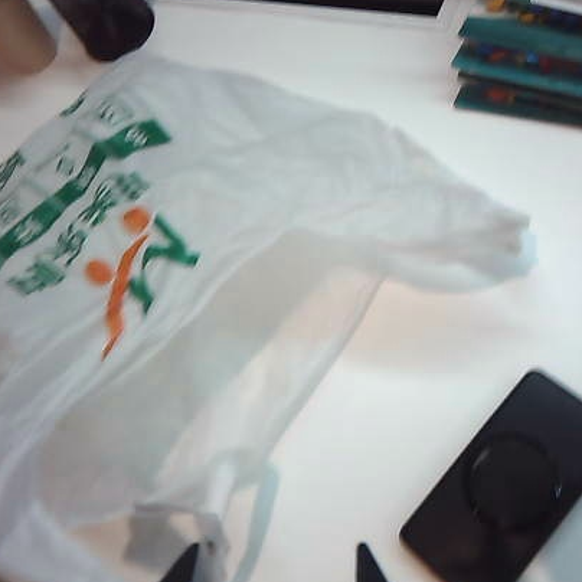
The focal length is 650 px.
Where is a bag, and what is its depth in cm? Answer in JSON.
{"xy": [166, 267], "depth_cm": 39.7}
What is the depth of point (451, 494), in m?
0.41
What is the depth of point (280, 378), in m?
0.49
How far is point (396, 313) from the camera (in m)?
0.49
